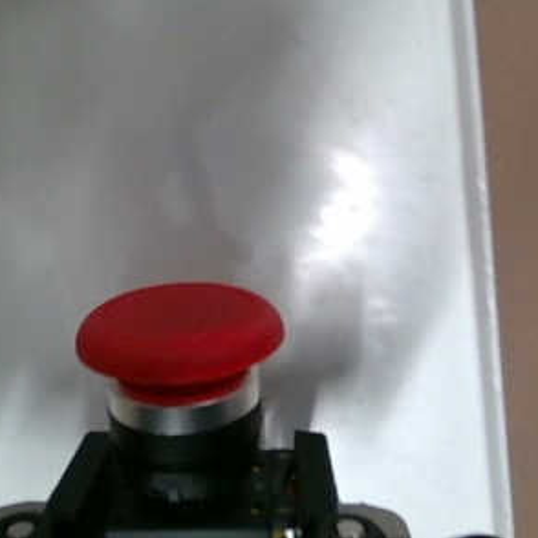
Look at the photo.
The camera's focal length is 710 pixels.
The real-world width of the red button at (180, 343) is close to 3.8 cm.
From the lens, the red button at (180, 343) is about 12.8 cm away.
